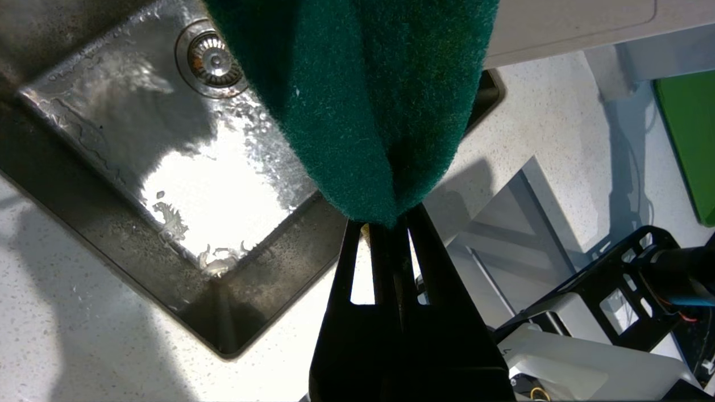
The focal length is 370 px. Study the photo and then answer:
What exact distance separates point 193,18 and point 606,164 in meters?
0.716

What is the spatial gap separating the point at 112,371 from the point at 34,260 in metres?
0.128

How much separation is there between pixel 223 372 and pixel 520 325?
41.3 cm

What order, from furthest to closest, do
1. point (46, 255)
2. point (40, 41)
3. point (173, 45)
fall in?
point (173, 45), point (40, 41), point (46, 255)

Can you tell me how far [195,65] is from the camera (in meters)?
0.569

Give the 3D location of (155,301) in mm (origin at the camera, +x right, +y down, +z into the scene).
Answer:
(-205, 102, 371)

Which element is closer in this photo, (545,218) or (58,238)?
(58,238)

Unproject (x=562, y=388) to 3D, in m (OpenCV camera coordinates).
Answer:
(0.237, 0.217, 0.425)

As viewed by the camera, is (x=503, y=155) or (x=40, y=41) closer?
(x=40, y=41)

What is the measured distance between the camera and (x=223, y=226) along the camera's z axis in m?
0.599

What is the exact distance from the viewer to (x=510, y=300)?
3.608ft

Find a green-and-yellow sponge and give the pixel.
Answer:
(361, 99)

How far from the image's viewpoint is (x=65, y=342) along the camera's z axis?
34.3 cm

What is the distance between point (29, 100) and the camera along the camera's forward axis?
1.619 ft

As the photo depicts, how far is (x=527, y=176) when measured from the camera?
0.613m

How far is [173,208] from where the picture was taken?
571 mm

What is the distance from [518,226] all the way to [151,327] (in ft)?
2.196

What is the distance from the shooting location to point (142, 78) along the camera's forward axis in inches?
21.32
